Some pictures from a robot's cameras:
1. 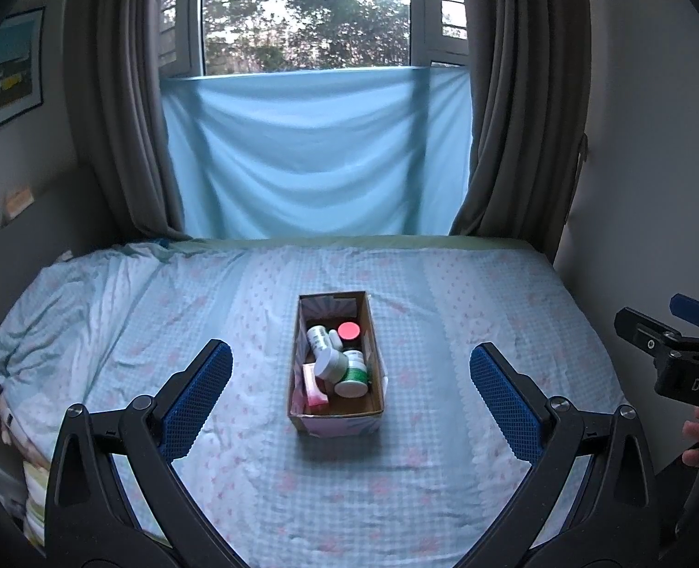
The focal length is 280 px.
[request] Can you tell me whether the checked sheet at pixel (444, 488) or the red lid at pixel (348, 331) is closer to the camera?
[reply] checked sheet
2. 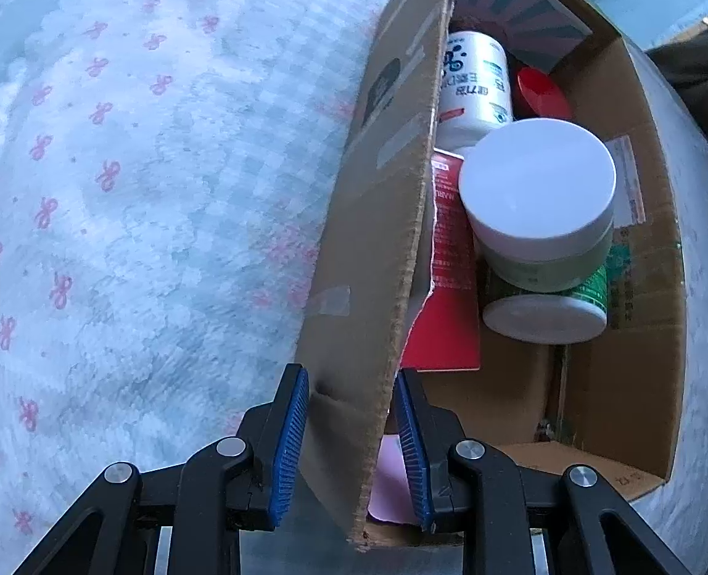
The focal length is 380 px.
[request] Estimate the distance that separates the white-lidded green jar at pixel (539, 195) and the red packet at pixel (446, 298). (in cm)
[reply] 5.9
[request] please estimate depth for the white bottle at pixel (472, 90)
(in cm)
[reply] 18.5
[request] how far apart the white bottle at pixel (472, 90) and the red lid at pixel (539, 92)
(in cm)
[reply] 8.2
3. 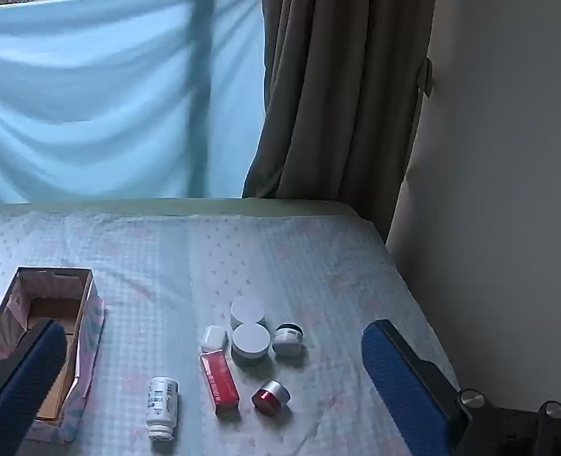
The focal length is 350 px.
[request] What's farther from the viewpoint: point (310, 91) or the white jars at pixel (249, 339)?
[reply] point (310, 91)
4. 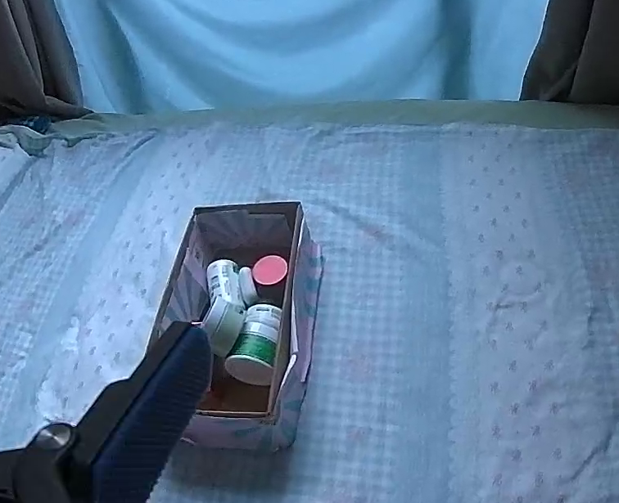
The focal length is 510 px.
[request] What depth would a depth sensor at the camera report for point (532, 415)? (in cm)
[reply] 53.4
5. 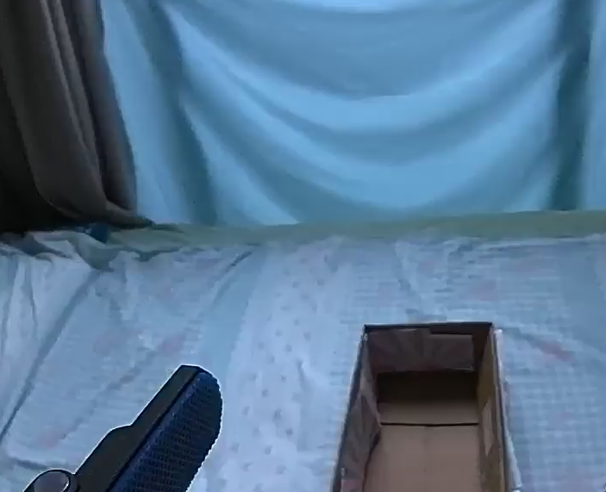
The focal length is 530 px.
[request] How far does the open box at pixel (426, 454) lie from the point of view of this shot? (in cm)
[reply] 62.3
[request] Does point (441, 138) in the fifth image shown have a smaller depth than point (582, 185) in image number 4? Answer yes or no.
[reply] no
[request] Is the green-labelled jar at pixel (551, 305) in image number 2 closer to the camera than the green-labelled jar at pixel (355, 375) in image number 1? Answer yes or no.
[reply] yes
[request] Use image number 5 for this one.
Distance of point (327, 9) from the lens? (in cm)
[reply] 102.2
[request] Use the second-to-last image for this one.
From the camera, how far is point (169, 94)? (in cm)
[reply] 133.0
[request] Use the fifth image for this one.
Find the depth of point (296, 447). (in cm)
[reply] 67.8
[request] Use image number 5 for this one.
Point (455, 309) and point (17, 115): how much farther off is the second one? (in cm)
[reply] 21.9
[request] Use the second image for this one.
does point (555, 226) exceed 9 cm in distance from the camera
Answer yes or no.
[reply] yes
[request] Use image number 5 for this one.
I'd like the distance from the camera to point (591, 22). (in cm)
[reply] 90.0
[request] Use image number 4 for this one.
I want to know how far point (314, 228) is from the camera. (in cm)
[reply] 79.1
